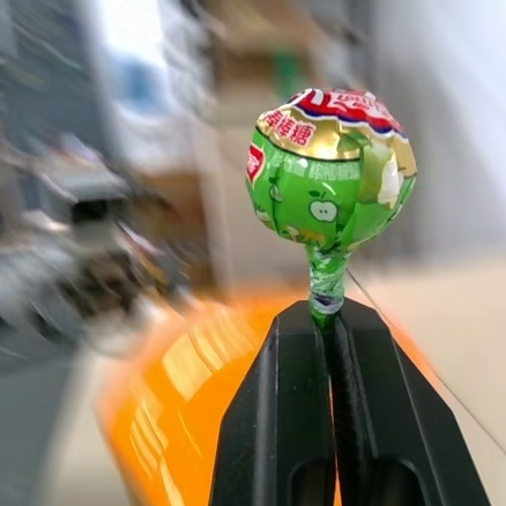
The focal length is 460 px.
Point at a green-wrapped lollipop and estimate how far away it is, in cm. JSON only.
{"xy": [330, 169], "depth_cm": 7.7}
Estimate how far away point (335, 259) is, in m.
0.086
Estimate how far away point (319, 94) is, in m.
0.085
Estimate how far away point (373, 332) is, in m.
0.080
